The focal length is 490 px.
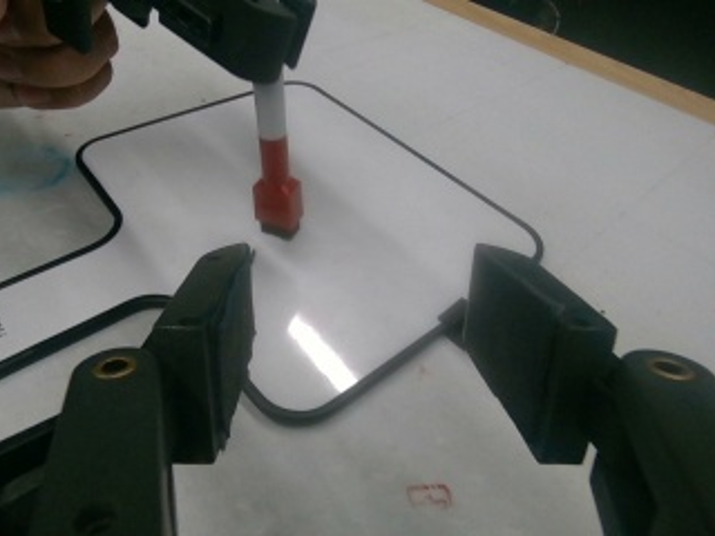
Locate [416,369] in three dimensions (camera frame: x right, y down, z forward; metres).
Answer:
(0.022, 0.039, 0.187)

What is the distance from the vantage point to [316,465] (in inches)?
6.17

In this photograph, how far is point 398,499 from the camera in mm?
153

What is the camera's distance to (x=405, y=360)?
189 mm

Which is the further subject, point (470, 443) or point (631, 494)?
point (470, 443)

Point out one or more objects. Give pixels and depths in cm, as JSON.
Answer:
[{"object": "marker", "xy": [275, 168], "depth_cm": 17.6}]

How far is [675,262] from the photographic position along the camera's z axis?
250mm

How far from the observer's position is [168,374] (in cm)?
7.2

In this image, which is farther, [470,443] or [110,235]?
[110,235]

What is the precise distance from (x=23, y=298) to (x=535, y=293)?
188 mm

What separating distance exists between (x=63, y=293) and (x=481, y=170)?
223 mm

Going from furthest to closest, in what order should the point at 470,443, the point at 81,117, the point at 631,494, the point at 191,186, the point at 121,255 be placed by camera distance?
the point at 81,117 → the point at 191,186 → the point at 121,255 → the point at 470,443 → the point at 631,494

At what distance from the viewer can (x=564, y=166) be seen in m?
0.298

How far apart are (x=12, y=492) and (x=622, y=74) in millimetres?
499

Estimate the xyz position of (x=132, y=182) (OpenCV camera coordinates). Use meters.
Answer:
(-0.113, -0.043, 0.237)

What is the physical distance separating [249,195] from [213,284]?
166 mm

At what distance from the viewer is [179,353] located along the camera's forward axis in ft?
0.232

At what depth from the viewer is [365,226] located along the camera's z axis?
234 mm
